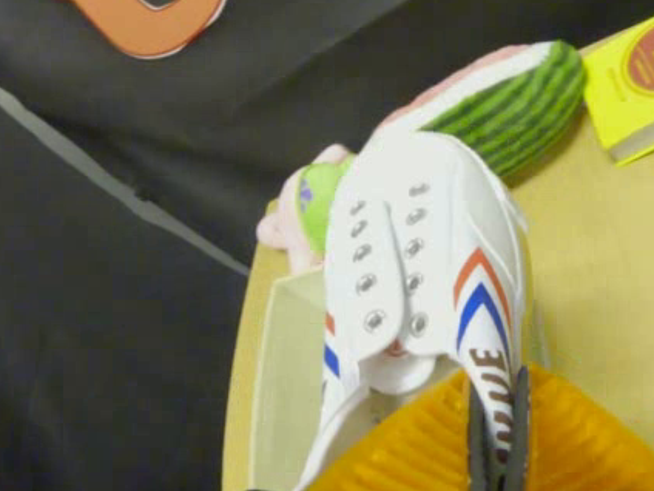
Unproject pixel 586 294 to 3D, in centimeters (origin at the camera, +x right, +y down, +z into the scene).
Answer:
(22.4, 5.6, 39.6)

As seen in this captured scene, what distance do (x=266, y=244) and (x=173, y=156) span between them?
37.4cm

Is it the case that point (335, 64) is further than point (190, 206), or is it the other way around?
point (190, 206)

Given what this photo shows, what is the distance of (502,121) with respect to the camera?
468mm

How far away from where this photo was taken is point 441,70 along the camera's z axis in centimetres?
71.9

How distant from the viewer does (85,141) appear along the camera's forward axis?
1.004m

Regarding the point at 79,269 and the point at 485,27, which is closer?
the point at 485,27

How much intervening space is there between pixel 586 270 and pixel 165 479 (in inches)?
38.84

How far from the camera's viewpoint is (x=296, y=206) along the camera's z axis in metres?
0.638

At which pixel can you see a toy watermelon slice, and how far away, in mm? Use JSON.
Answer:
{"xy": [506, 104], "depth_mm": 460}

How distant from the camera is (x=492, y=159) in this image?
0.494 meters

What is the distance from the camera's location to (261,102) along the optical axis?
0.838 meters

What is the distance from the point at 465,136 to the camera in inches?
18.97

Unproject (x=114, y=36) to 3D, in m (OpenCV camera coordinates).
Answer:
(-0.422, -0.391, 0.771)

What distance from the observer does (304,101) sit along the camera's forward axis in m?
0.818

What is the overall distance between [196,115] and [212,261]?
0.444 metres

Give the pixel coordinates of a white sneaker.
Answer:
(423, 272)

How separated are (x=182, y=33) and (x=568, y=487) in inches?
33.94

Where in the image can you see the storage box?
(279,365)

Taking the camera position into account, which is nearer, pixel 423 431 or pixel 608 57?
pixel 423 431
